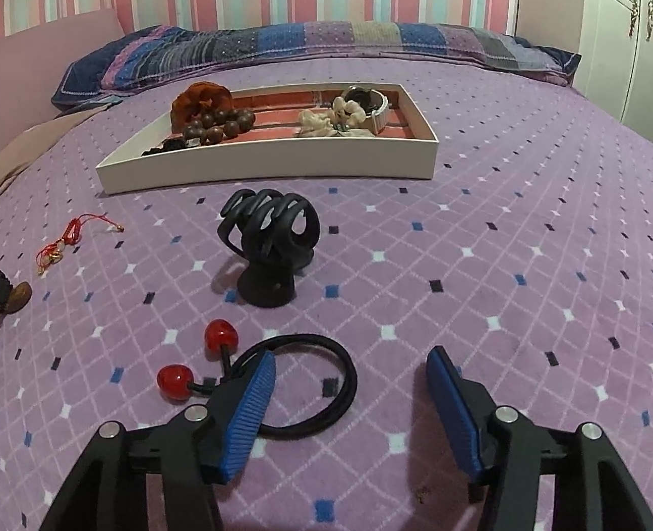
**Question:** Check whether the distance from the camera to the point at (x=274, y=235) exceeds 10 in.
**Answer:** No.

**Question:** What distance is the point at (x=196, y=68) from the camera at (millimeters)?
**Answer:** The point at (x=196, y=68) appears at a camera distance of 882 mm.

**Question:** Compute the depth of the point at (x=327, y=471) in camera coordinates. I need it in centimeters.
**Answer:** The distance from the camera to the point at (x=327, y=471) is 9.5 cm.

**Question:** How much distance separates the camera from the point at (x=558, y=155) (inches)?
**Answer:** From where the picture was taken, the point at (x=558, y=155) is about 12.1 in away.

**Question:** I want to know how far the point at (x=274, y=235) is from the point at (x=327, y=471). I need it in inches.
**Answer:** A straight line from the point at (x=274, y=235) to the point at (x=327, y=471) would be 3.9 in long.

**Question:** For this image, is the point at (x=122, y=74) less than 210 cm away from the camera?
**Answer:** Yes.

